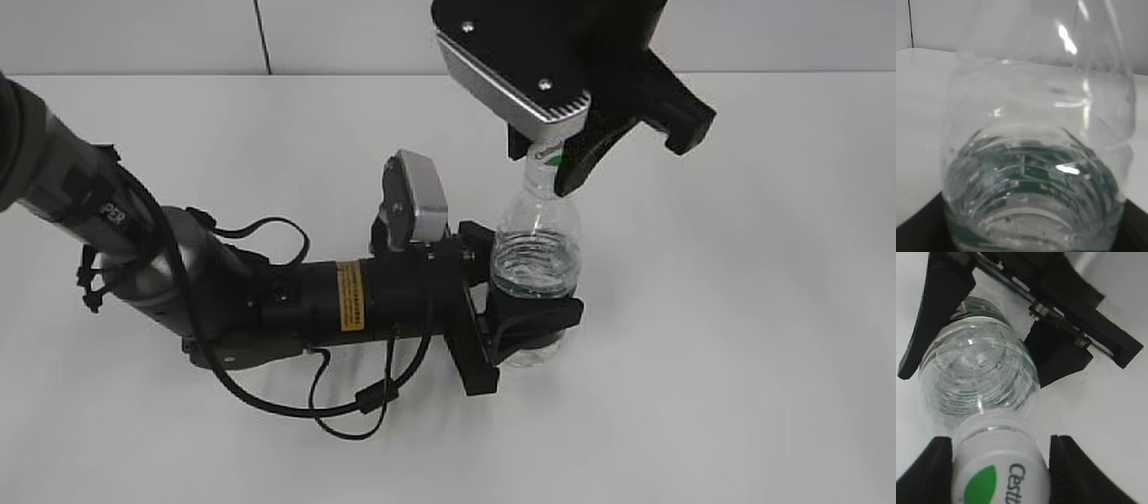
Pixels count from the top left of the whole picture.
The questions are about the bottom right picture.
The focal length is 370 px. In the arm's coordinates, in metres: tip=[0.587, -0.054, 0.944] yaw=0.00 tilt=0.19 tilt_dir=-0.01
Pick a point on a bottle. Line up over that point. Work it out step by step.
Bottle: at (977, 372)
Where the gripper would land: (1002, 466)
Gap right in the picture: about 0.002 m
Gap up in the picture: about 0.007 m
Picture right, in the arm's axes = (cos(yaw), sin(yaw)) = (cos(0.00), sin(0.00)) = (1.000, 0.000)
Picture up, in the arm's axes = (-sin(yaw), cos(yaw)) = (0.000, 1.000)
Move = gap right * picture right + gap up * picture up = 0.002 * (1.000, 0.000) + 0.007 * (0.000, 1.000) = (0.002, 0.007) m
New position = tip + move = (0.587, -0.054) + (0.002, 0.007) = (0.589, -0.047) m
Length of the move = sqrt(0.002^2 + 0.007^2) = 0.007 m
Lined up before moving (within 0.02 m)? 0.007 < 0.02, so yes
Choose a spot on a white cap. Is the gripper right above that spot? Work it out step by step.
White cap: at (999, 491)
Where the gripper would land: (1002, 466)
Gap right in the picture: about -0.002 m
Gap up in the picture: about -0.004 m
Picture right, in the arm's axes = (cos(yaw), sin(yaw)) = (cos(0.00), sin(0.00)) = (1.000, 0.000)
Picture up, in the arm's axes = (-sin(yaw), cos(yaw)) = (0.000, 1.000)
Move = gap right * picture right + gap up * picture up = -0.002 * (1.000, 0.000) + (-0.004) * (0.000, 1.000) = (-0.002, -0.004) m
New position = tip + move = (0.587, -0.054) + (-0.002, -0.004) = (0.585, -0.058) m
Length of the move = sqrt((-0.002)^2 + (-0.004)^2) = 0.004 m
Lined up (within 0.02 m)? 0.004 < 0.02, so yes
